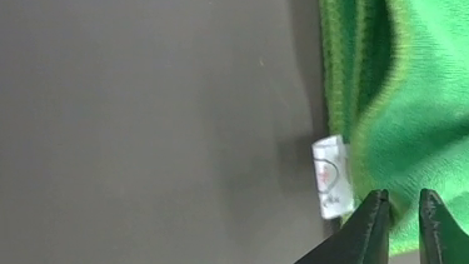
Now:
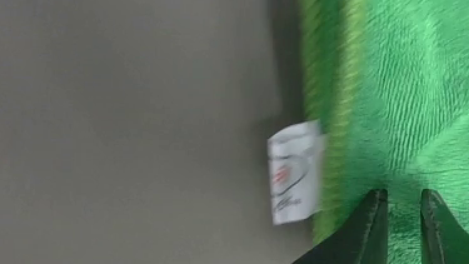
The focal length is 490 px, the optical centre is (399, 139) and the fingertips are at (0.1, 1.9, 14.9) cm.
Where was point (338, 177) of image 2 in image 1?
[361, 181]
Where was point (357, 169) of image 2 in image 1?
[375, 174]
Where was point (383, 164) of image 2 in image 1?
[396, 169]
